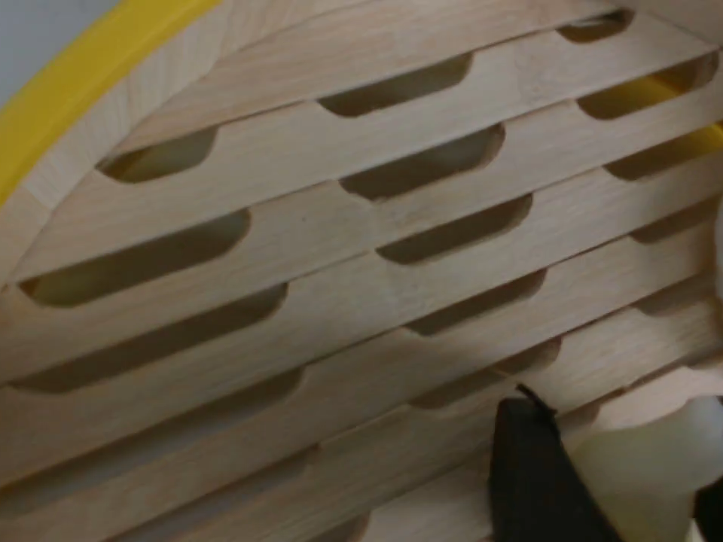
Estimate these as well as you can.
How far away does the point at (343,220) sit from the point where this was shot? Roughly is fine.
115 millimeters
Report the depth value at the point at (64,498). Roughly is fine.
98 millimeters
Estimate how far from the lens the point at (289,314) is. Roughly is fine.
112 millimeters
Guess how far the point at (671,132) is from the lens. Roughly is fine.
134 millimeters
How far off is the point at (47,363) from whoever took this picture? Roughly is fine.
95 millimeters
